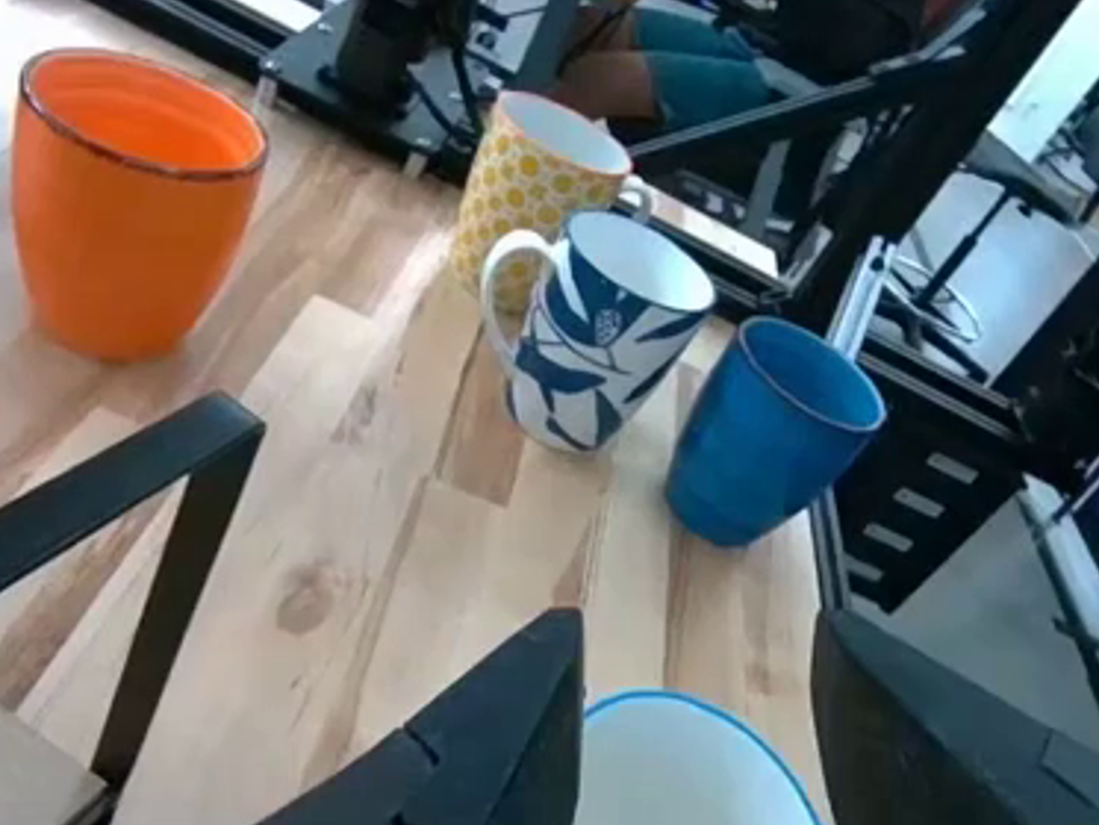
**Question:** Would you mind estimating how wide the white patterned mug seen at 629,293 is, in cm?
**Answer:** Somewhere near 10.4 cm.

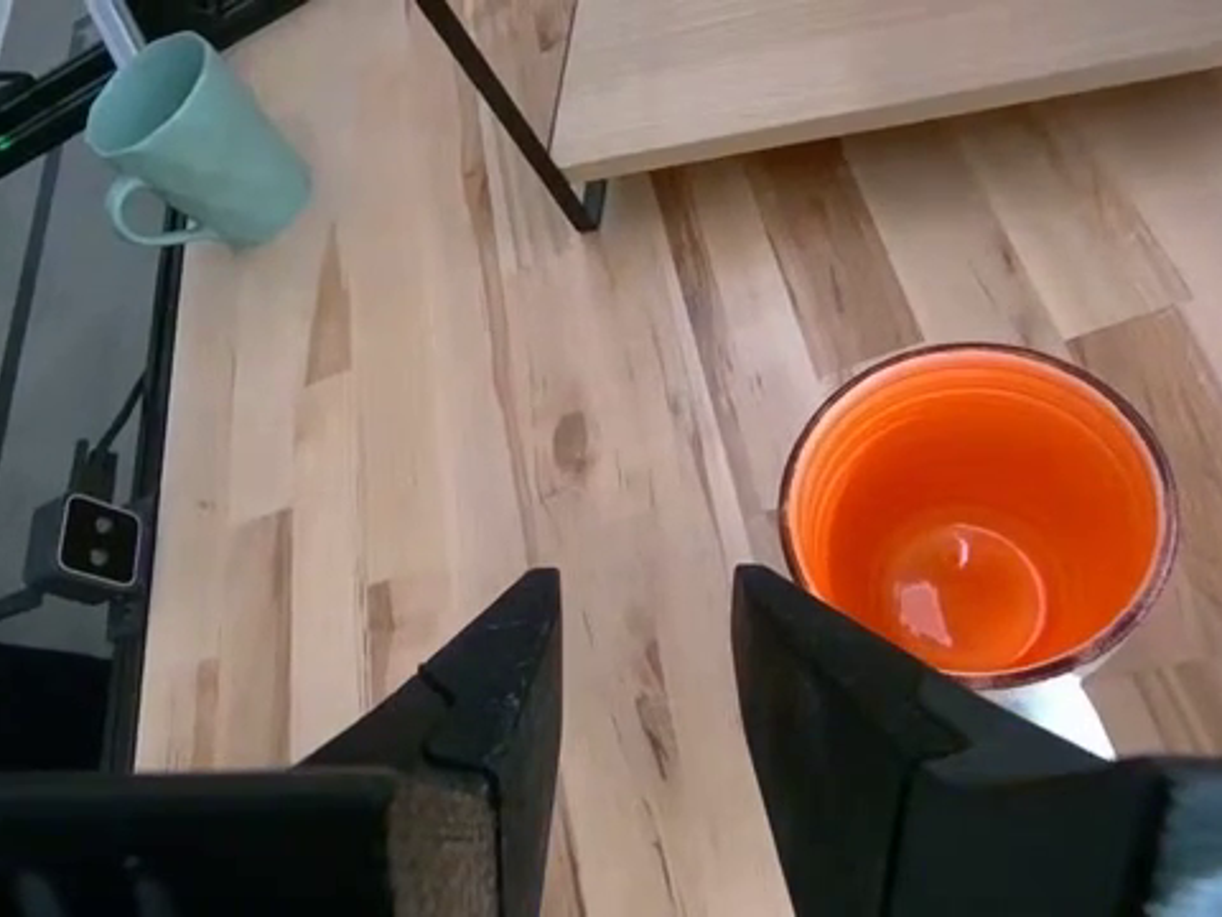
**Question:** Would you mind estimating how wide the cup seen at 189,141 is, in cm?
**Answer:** Somewhere near 10.8 cm.

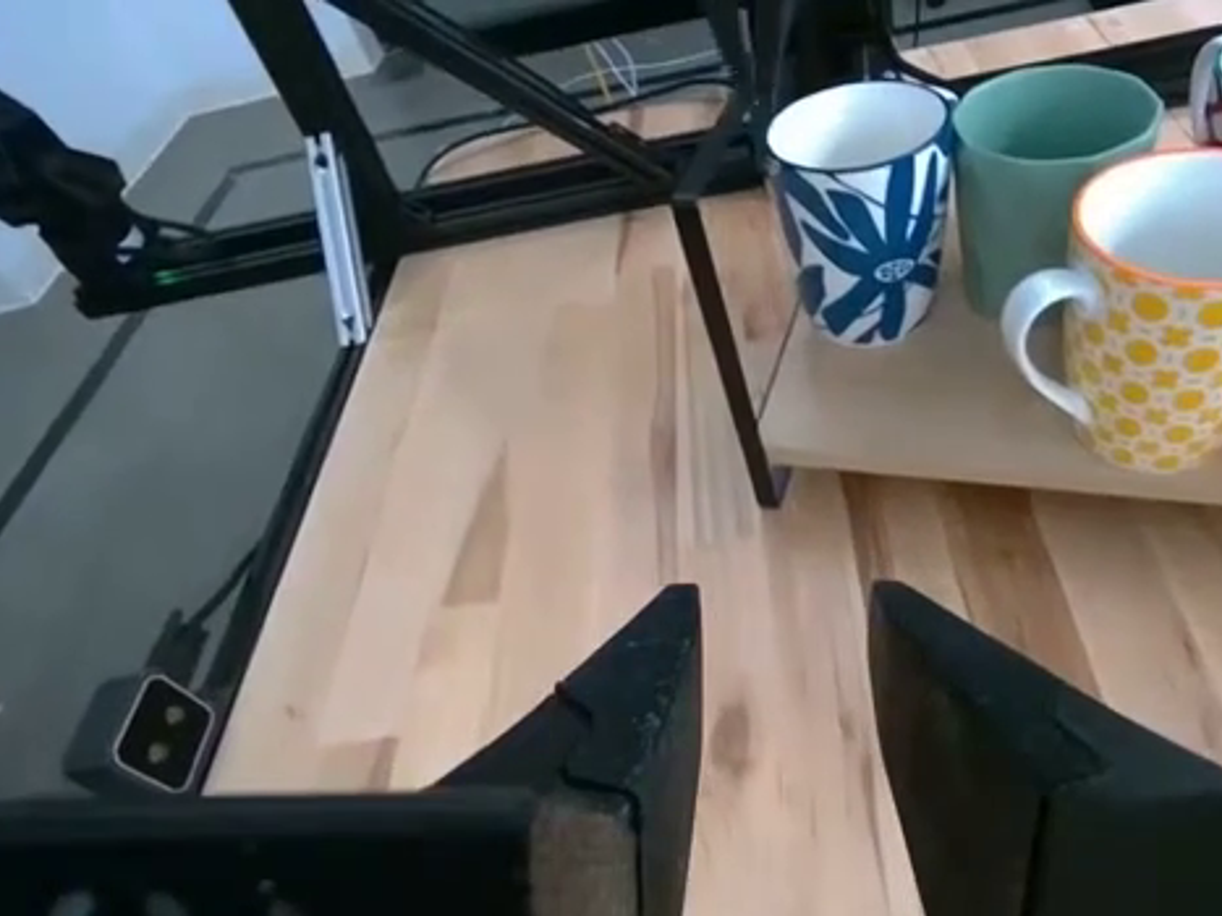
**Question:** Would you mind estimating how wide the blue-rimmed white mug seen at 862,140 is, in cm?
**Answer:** Somewhere near 7.5 cm.

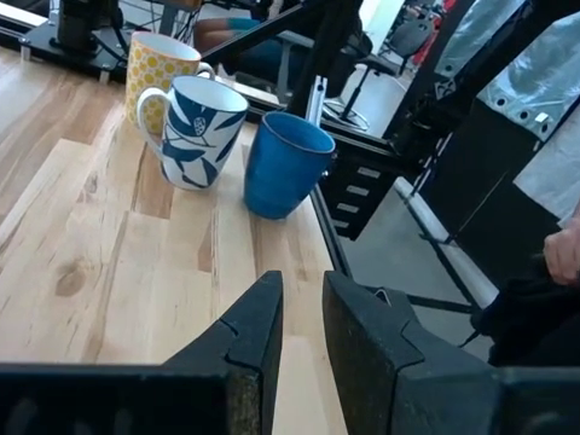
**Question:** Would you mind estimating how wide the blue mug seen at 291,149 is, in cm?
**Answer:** Somewhere near 8.0 cm.

